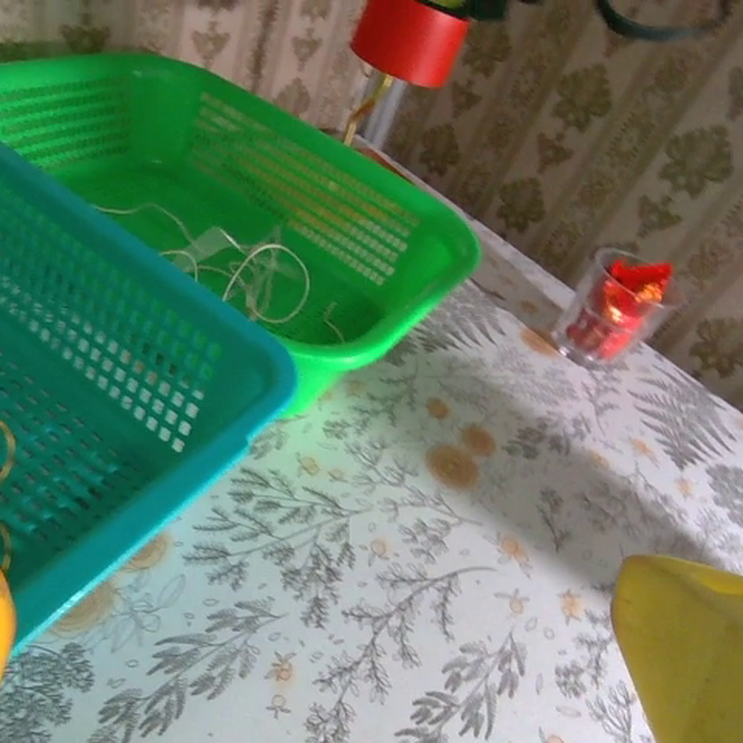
- sideways move needed to align with the teal basket at column 188, row 332?
- Just about 6.2 centimeters to the left.
- sideways move needed to align with the green basket at column 418, row 232?
- Just about 9.6 centimeters to the right.
